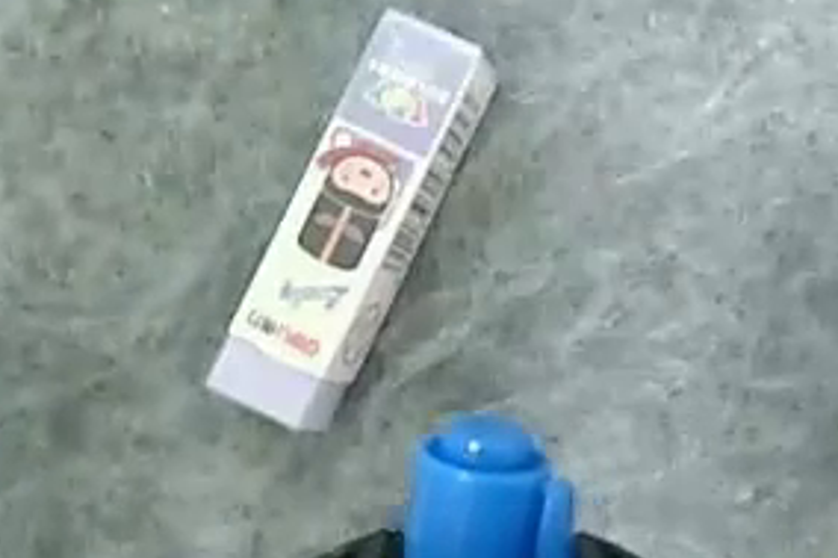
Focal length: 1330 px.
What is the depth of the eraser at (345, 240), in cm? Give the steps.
Actual size ≈ 6.1 cm
Edges: (262, 415), (445, 34)
Apparent size = √((445 - 262)² + (415 - 34)²) = 423 px
Depth = focal length × actual size / apparent size = 1330 × 6.1 / 423 = 19.2 cm
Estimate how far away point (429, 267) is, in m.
0.206
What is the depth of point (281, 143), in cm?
20.9
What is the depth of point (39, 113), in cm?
21.3
